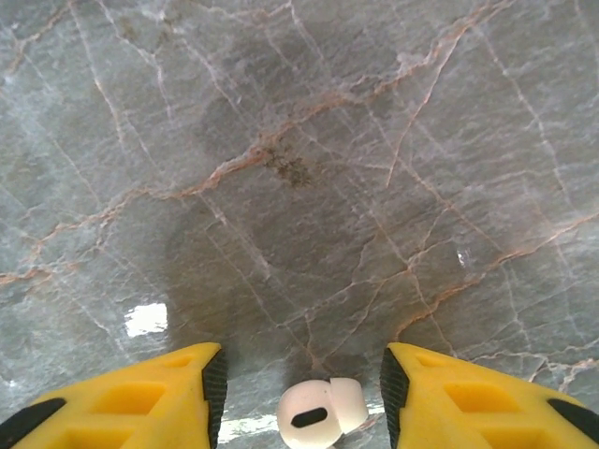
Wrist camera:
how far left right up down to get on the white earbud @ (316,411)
0.3 cm to the right / 0.4 cm down
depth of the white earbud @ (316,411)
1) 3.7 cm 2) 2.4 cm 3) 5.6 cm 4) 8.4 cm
4) 8.4 cm
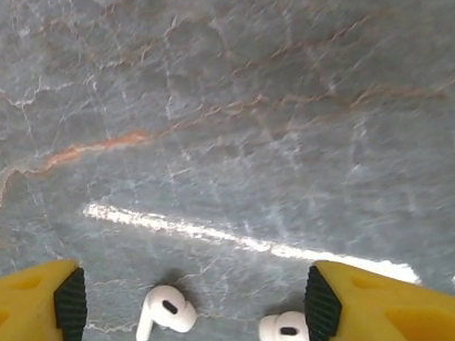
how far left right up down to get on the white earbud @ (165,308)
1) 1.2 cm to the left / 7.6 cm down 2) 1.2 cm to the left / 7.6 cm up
1) 1.2 cm to the left / 7.6 cm down
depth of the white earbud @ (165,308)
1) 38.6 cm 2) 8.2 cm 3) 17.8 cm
3) 17.8 cm
